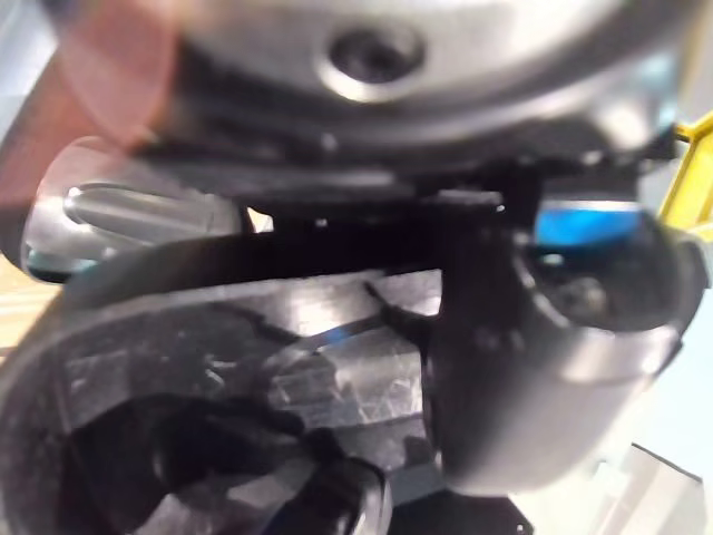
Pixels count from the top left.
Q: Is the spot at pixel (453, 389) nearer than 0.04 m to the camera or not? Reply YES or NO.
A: NO.
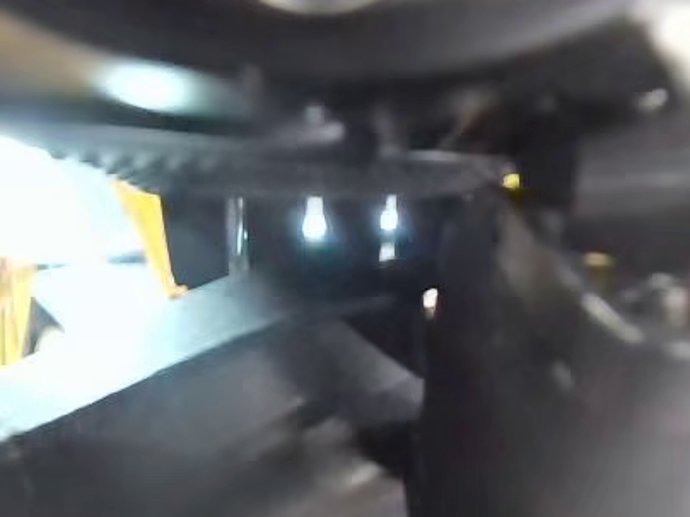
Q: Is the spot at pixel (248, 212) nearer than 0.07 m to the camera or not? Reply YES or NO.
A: NO.
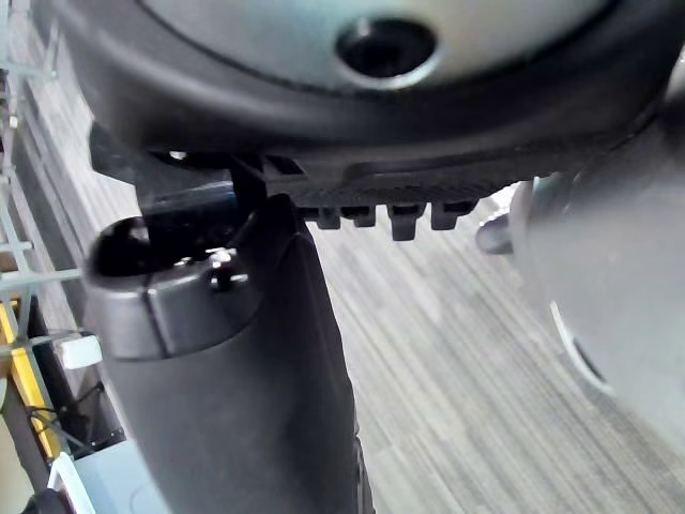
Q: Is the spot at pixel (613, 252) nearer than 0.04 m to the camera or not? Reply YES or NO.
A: NO.
